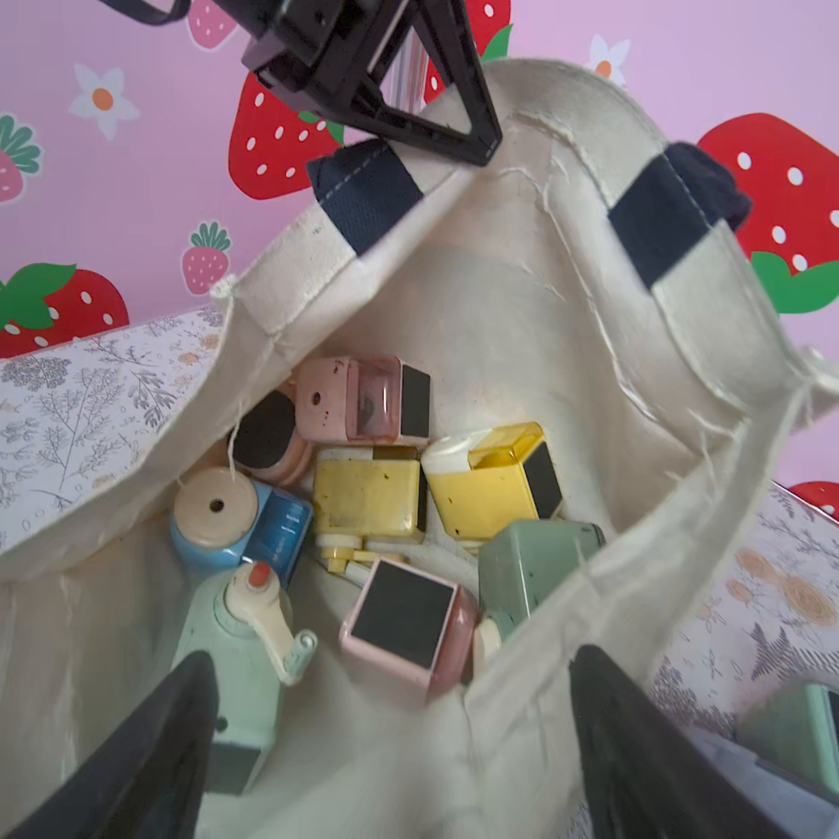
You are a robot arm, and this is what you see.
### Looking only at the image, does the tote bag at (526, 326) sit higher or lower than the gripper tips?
higher

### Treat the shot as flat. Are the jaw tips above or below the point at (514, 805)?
above

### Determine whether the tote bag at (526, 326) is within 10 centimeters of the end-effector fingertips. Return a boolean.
false

